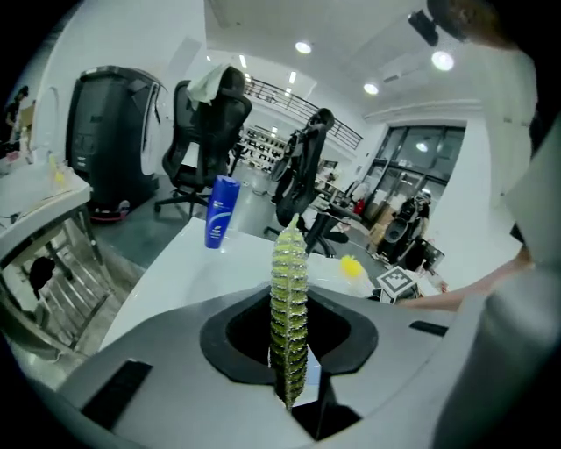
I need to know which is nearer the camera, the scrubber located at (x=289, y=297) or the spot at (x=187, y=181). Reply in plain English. The scrubber located at (x=289, y=297) and the spot at (x=187, y=181) differ in depth, and the closer of them is the scrubber located at (x=289, y=297).
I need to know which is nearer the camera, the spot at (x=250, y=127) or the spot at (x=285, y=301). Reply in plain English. The spot at (x=250, y=127) and the spot at (x=285, y=301) differ in depth, and the closer of them is the spot at (x=285, y=301).
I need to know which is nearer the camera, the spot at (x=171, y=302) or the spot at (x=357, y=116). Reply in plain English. The spot at (x=171, y=302) and the spot at (x=357, y=116) differ in depth, and the closer of them is the spot at (x=171, y=302).
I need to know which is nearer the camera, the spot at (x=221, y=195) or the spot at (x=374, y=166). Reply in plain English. The spot at (x=221, y=195) and the spot at (x=374, y=166) differ in depth, and the closer of them is the spot at (x=221, y=195).
